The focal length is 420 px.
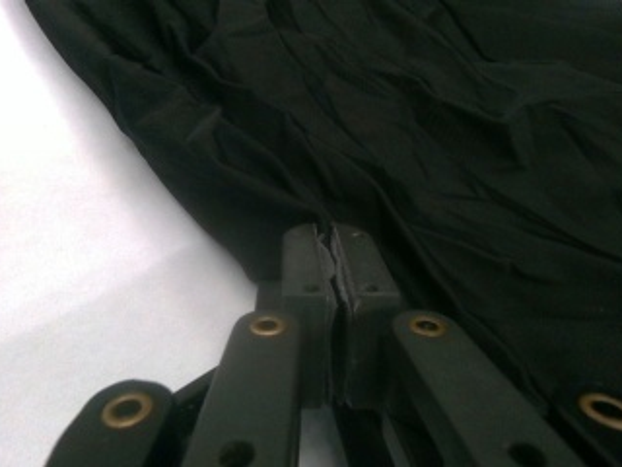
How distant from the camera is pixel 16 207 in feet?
0.358

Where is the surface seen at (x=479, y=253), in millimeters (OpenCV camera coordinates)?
(56, 7, 145)

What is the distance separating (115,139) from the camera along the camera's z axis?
0.125 m

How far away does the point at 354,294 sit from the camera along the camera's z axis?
7.5 cm

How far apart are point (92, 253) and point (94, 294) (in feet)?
0.039

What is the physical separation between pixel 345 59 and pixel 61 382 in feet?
0.542

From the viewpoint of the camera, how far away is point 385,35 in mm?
214

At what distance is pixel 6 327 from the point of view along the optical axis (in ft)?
0.310

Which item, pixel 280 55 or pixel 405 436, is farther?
pixel 280 55

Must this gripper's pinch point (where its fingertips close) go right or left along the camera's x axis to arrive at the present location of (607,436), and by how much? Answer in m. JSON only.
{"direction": "right", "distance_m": 0.032}

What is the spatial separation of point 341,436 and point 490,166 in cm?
13.6

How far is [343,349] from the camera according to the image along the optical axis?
7.7cm

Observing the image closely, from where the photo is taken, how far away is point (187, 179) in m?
0.114

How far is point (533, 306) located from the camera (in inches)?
5.54

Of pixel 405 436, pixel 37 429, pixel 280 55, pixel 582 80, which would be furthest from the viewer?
pixel 582 80

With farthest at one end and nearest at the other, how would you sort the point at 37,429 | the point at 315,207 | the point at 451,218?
the point at 451,218 > the point at 315,207 > the point at 37,429

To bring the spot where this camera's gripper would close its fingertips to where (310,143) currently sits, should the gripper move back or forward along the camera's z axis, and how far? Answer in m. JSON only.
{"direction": "forward", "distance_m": 0.035}

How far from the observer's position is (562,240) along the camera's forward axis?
17.2cm

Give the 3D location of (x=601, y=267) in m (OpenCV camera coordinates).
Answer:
(0.110, 0.013, 0.167)

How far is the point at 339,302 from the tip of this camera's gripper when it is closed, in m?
0.034

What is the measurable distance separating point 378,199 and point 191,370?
0.080m

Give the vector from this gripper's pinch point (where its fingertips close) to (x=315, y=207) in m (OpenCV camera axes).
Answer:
(-0.001, -0.015, 0.017)

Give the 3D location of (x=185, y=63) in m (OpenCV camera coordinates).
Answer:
(-0.047, -0.063, 0.152)

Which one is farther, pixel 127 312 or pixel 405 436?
pixel 127 312

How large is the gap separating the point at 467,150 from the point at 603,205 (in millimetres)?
65

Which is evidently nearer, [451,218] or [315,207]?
[315,207]

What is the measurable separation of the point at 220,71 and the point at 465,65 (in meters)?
0.126
